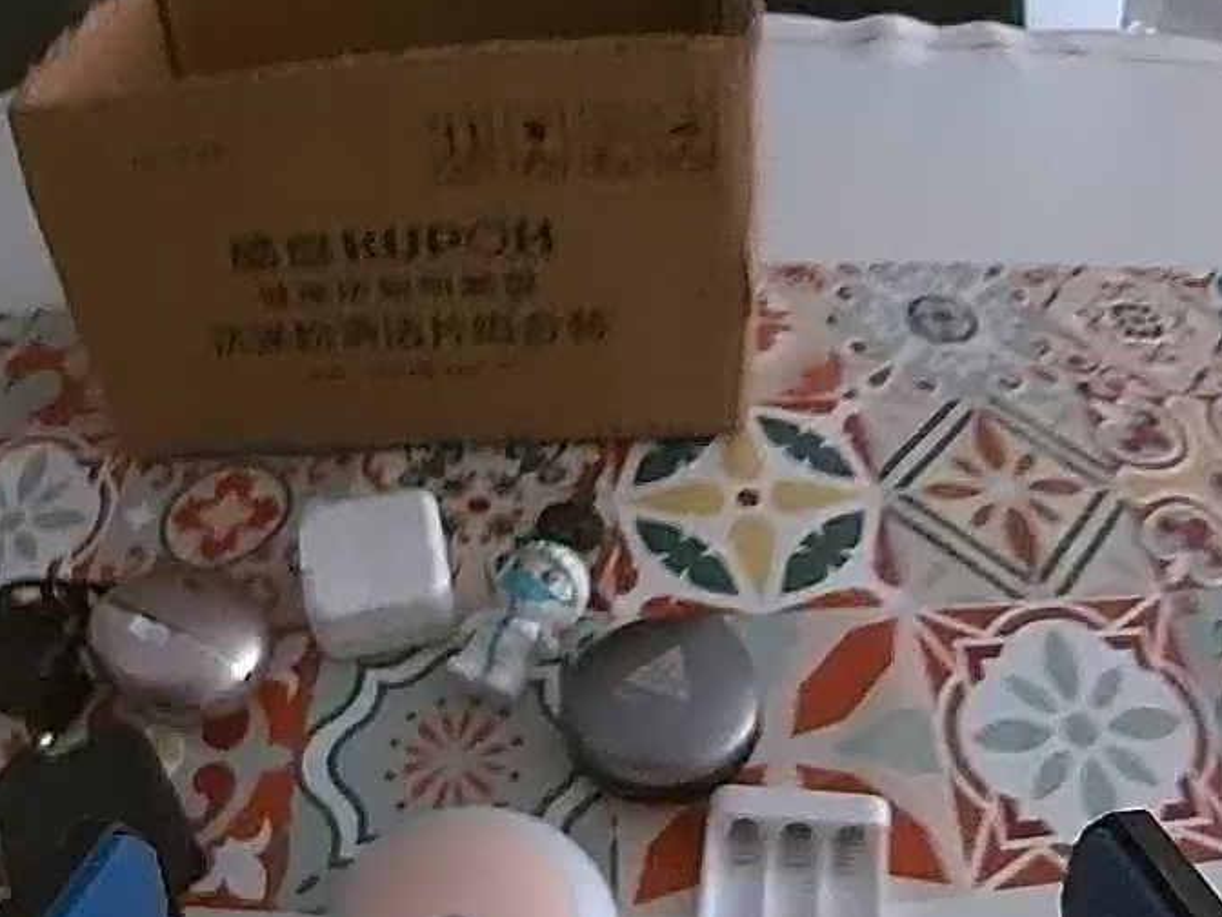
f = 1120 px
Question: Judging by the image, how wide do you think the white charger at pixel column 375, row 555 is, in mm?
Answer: 45 millimetres.

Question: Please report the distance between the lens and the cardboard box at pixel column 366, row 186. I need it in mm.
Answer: 317 millimetres.

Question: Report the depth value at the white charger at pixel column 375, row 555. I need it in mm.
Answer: 328 millimetres.

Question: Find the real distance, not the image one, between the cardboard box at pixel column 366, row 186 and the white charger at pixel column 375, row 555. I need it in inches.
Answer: 4 inches.

